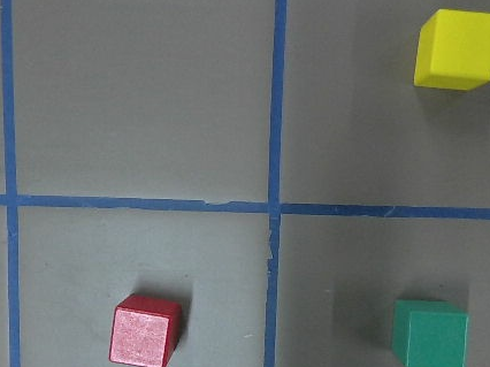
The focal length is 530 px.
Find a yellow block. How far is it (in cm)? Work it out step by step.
Position in the image: (458, 40)
Opposite edges: (454, 88), (461, 10)
Apparent span = √((461 - 454)² + (88 - 10)²) = 78 px
True span ≈ 5.9 cm
Distance from the camera = focal length × true span / apparent span = 530 × 5.9 / 78 = 40.1 cm
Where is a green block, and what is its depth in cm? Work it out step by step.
Position in the image: (429, 328)
Opposite edges: (394, 333), (466, 337)
Apparent span = √((466 - 394)² + (337 - 333)²) = 72 px
True span ≈ 5.9 cm
Distance from the camera = focal length × true span / apparent span = 530 × 5.9 / 72 = 43.4 cm
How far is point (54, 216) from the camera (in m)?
0.487
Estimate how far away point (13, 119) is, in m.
0.477
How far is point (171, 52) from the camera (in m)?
0.465
